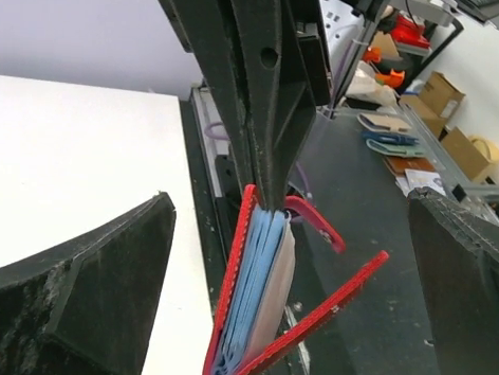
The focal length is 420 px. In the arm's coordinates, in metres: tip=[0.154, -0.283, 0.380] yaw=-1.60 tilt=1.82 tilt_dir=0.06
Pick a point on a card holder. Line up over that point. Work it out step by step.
Card holder: pixel (224, 309)
Going straight down, the gripper lands at: (270, 249)
Gap right in the image ≈ -0.011 m
Gap up in the image ≈ -0.020 m
Image right, in the arm's axes = (cos(yaw), sin(yaw)) = (cos(-1.60), sin(-1.60)) = (-0.029, -1.000)
Image up, in the arm's axes = (-sin(yaw), cos(yaw)) = (1.000, -0.029)
Move = gap right × image right + gap up × image up = -0.011 × (-0.029, -1.000) + (-0.020) × (1.000, -0.029) = (-0.020, 0.012) m
Goal = tip + move = (0.154, -0.283) + (-0.020, 0.012) = (0.134, -0.271) m
Length of the move = √((-0.020)² + 0.012²) = 0.023 m
Already lined up (within 0.02 m)? 0.023 ≥ 0.02, so no
